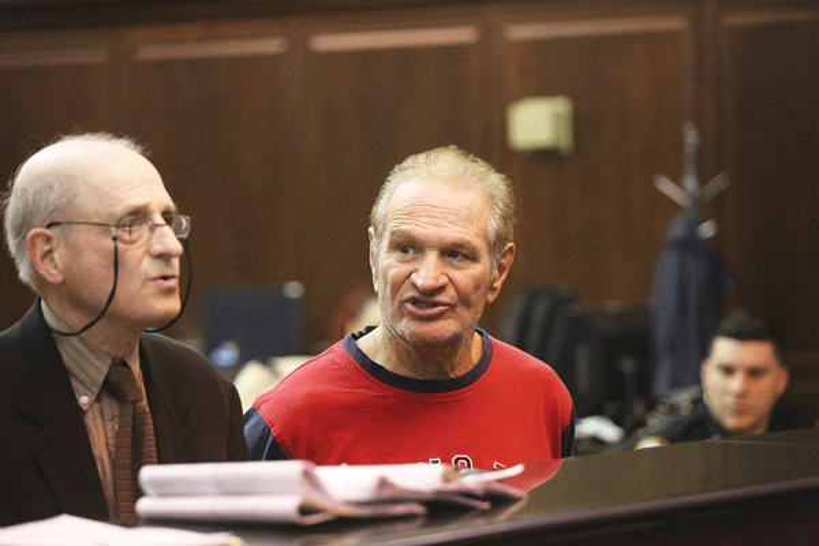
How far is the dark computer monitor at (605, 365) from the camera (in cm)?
614.6
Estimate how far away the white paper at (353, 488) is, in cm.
279.5
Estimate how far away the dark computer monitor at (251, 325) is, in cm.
724.6
